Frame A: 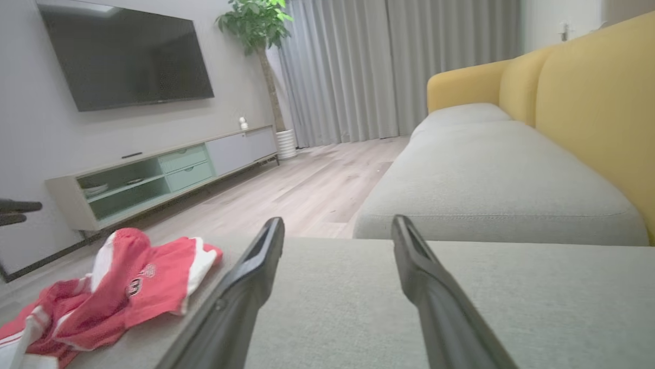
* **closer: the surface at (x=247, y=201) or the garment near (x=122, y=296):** the garment near (x=122, y=296)
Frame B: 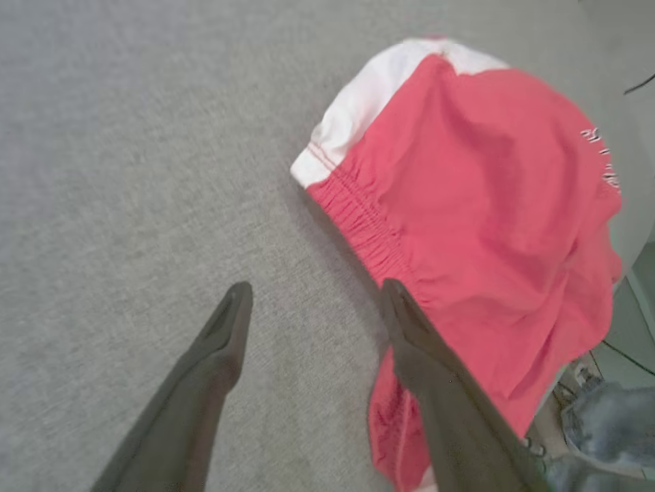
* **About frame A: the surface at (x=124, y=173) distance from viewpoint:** 1.9 m
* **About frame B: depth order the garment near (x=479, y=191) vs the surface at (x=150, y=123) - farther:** the garment near (x=479, y=191)
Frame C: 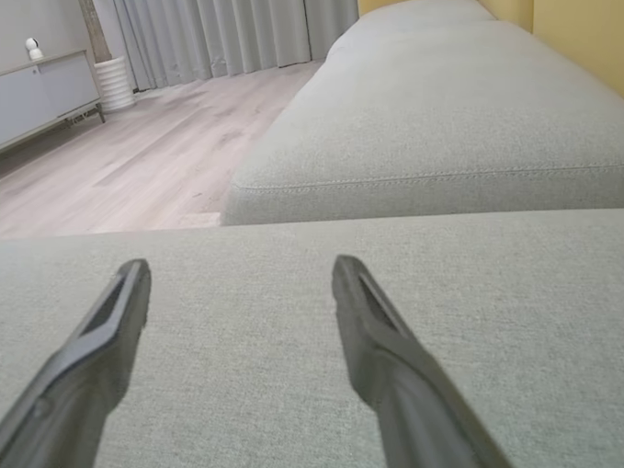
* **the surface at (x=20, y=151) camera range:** 2.7 m
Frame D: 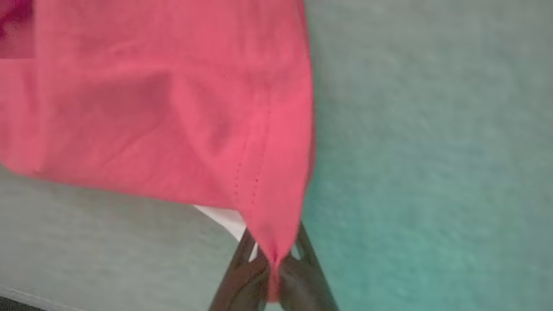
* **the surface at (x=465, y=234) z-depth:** 0.1 m
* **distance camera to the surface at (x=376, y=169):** 0.1 m
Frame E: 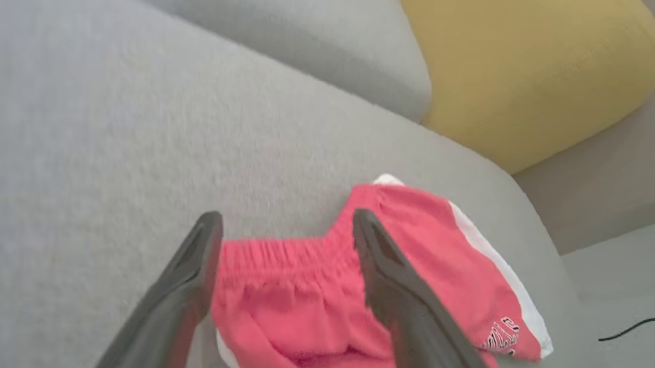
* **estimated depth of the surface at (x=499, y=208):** 0.5 m
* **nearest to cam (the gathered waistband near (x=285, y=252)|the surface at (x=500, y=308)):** the gathered waistband near (x=285, y=252)
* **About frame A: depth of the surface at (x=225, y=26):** 3.1 m
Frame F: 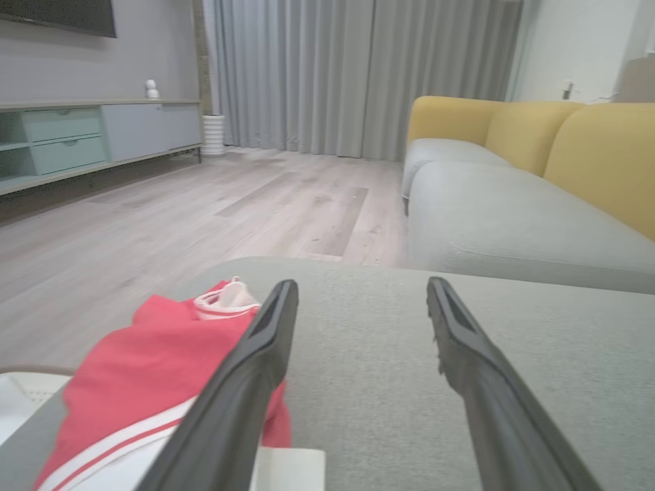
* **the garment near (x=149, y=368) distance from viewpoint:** 0.2 m
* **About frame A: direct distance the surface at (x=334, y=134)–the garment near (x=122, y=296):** 3.9 m
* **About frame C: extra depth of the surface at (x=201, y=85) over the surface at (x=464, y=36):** 2.4 m
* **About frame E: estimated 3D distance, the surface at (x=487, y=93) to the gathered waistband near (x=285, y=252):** 0.7 m
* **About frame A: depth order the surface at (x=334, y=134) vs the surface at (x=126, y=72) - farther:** the surface at (x=334, y=134)
